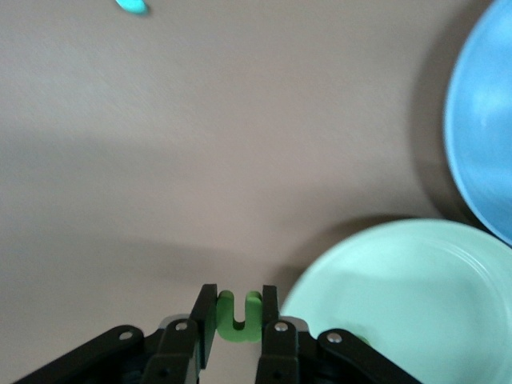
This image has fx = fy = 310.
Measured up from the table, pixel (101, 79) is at 0.0 inches.
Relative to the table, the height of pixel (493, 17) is 0.8 inches.
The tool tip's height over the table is 2.8 inches.
